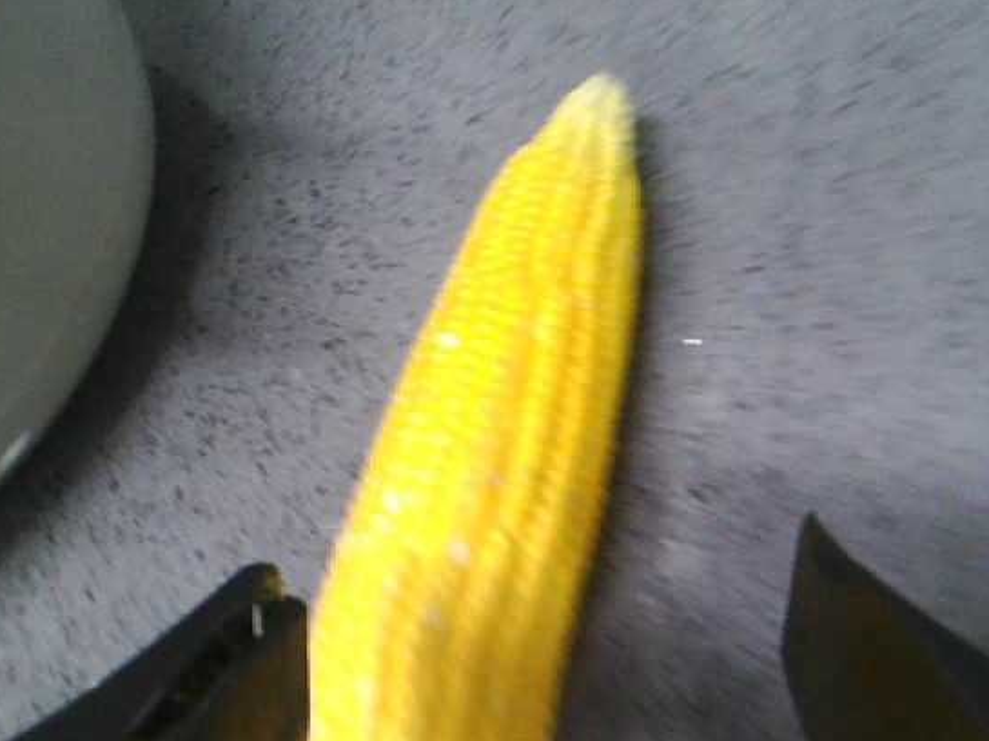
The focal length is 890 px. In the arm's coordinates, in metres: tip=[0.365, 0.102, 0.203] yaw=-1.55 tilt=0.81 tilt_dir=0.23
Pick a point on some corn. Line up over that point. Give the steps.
Corn: at (445, 614)
Spot straight below the gripper: (638, 692)
Gap right in the image ≈ -0.030 m
Gap up in the image ≈ 0.011 m
Image right, in the arm's axes = (cos(yaw), sin(yaw)) = (cos(-1.55), sin(-1.55)) = (0.021, -1.000)
Image up, in the arm's axes = (-sin(yaw), cos(yaw)) = (1.000, 0.021)
Move = gap right × image right + gap up × image up = -0.030 × (0.021, -1.000) + 0.011 × (1.000, 0.021) = (0.010, 0.030) m
New position = tip + move = (0.365, 0.102) + (0.010, 0.030) = (0.375, 0.132) m
Distance to move = √(0.010² + 0.030²) = 0.032 m
Already lined up (within 0.02 m)? 0.032 ≥ 0.02, so no
